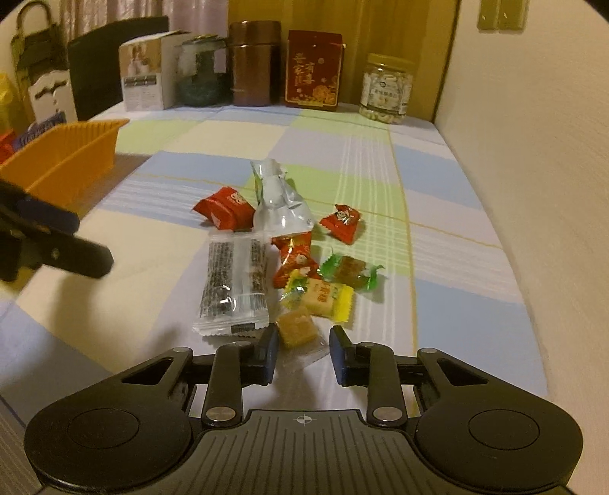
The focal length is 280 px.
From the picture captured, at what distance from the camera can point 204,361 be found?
0.086 meters

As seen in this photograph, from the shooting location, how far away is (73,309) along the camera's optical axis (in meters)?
0.170

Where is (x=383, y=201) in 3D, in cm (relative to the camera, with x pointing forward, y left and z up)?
(29.5, -8.8, 6.7)

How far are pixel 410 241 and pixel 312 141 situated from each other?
236 millimetres

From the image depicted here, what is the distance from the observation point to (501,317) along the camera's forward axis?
19.2cm

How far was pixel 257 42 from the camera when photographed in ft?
1.422

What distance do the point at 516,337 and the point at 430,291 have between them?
0.088 meters

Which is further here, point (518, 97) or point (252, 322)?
point (518, 97)

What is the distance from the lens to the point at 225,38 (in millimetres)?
453

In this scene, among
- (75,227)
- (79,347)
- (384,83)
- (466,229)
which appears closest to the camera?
(79,347)

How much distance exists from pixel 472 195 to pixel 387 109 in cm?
26.4

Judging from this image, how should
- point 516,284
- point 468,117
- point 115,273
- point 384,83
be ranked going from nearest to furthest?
point 115,273
point 516,284
point 468,117
point 384,83

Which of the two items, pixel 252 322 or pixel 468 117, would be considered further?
pixel 468 117

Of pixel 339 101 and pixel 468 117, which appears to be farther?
pixel 339 101

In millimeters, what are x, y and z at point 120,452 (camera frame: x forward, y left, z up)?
(38, 36, -37)

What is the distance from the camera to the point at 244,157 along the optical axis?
350 mm

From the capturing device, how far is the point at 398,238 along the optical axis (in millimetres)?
252

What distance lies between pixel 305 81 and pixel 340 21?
7.09 inches

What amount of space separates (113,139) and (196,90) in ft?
0.936

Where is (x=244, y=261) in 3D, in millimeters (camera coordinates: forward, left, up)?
(187, 39, 1)

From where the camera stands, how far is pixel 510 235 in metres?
0.251

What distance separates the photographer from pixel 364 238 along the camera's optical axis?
0.814 ft

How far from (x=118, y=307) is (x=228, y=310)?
0.302 feet
